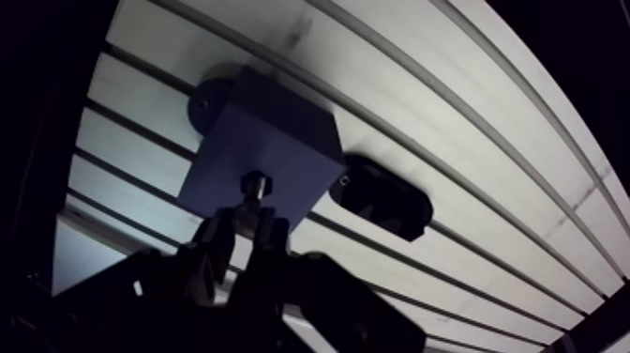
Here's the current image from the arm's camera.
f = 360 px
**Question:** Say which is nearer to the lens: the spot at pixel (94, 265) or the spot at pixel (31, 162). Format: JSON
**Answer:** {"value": "spot at pixel (94, 265)"}

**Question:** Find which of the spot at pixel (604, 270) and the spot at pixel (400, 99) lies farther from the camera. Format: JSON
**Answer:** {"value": "spot at pixel (604, 270)"}

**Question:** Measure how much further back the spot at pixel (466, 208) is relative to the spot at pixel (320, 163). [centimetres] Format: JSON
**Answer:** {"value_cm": 11.6}

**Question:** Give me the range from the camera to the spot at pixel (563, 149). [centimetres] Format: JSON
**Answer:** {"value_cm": 28.1}

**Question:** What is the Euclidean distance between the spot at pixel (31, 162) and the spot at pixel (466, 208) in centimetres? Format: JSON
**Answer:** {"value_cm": 164.6}

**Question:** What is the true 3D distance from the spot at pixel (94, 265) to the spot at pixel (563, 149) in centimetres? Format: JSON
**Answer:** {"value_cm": 48.9}

